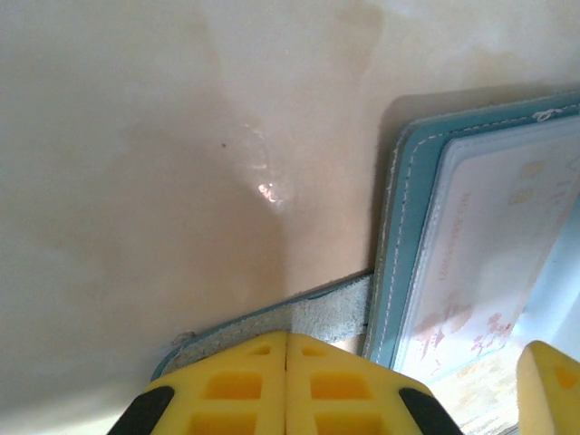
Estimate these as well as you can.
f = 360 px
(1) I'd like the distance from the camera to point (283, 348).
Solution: 8 centimetres
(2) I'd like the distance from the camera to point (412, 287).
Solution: 9 centimetres
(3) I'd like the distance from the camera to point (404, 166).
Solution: 8 centimetres
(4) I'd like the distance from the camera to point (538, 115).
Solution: 8 centimetres
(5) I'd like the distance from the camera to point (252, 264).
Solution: 8 centimetres
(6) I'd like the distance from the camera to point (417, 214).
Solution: 8 centimetres
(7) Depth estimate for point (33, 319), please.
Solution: 6 centimetres
